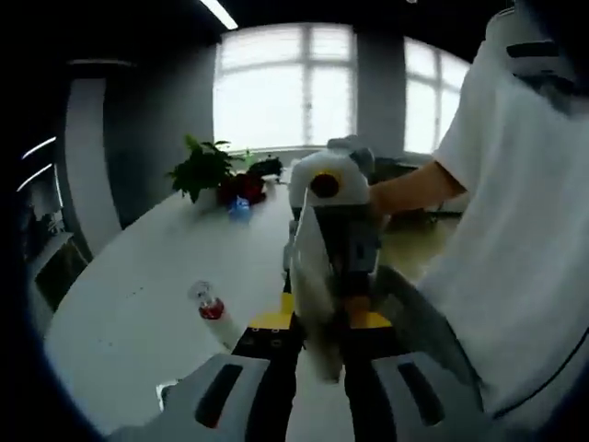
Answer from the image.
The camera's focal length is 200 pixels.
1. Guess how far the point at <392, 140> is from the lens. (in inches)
79.8 in.
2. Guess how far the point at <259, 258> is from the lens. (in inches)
22.6 in.
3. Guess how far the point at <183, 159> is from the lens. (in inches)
78.4 in.
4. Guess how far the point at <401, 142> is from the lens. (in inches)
80.1 in.
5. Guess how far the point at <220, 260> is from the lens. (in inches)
22.1 in.
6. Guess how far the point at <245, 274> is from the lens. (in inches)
20.0 in.
